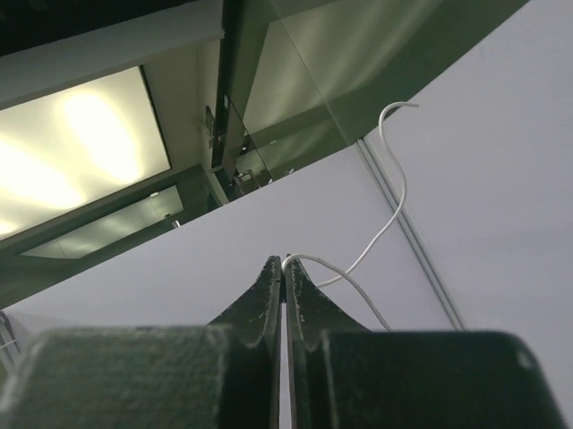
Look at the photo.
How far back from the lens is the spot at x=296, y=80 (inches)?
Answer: The depth is 84.0 in.
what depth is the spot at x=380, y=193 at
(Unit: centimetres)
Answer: Roughly 106.8 cm.
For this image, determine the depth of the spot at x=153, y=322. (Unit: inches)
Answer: 33.6 in from the camera.
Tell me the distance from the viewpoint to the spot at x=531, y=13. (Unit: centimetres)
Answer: About 57.0 cm.
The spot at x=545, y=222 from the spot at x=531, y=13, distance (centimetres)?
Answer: The distance is about 38.0 cm.
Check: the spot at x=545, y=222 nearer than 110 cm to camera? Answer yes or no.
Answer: Yes
